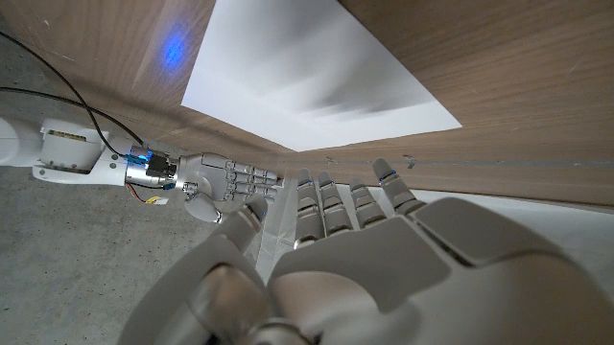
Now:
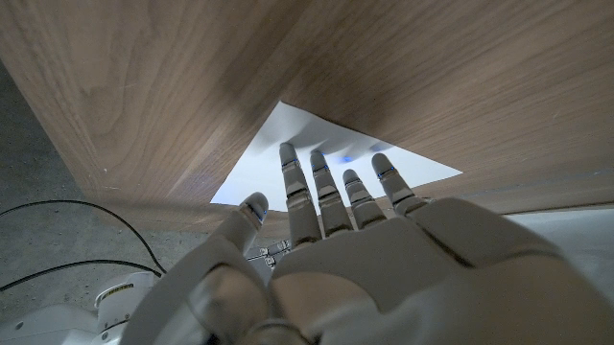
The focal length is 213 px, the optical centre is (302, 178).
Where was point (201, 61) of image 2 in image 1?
out of view
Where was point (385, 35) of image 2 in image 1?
out of view
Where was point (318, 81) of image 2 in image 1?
out of view
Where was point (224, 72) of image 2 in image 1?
out of view
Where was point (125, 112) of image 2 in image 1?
out of view
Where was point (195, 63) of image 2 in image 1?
out of view
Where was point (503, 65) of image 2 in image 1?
out of view
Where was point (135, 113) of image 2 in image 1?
out of view
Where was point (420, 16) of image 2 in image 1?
out of view
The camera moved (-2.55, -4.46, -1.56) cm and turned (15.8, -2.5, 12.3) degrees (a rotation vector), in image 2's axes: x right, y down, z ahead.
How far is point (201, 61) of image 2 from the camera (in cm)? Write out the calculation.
Match in image 1: out of view, so can't triangulate
Depth ≈ 8.4 cm
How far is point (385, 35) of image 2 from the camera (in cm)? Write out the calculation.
Match in image 1: out of view, so can't triangulate
Depth ≈ 7.4 cm
